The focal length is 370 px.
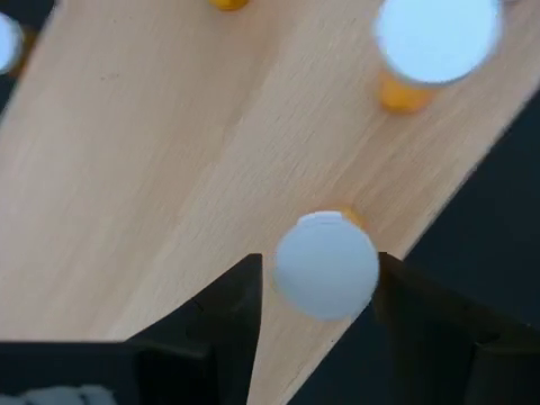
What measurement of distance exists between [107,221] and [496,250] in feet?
0.797

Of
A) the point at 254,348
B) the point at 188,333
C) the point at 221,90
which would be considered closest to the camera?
the point at 188,333

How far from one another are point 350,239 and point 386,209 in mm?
64

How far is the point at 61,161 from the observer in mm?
180

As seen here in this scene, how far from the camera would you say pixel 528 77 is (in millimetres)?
129

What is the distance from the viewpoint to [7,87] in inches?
14.19

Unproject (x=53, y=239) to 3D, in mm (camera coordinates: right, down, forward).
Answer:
(-109, 18, 185)

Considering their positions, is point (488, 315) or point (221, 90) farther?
point (221, 90)

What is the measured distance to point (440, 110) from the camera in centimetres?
13.7

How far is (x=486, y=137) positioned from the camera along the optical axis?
0.438 feet

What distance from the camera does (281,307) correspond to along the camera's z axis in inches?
6.25

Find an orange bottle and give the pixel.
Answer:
(326, 264)

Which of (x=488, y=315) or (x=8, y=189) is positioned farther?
(x=8, y=189)

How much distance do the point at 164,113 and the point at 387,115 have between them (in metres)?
0.097

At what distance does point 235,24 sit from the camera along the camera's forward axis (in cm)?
15.4

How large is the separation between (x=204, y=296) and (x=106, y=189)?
0.121m

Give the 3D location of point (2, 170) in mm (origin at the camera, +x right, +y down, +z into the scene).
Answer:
(-138, -16, 189)

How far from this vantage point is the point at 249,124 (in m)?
0.156
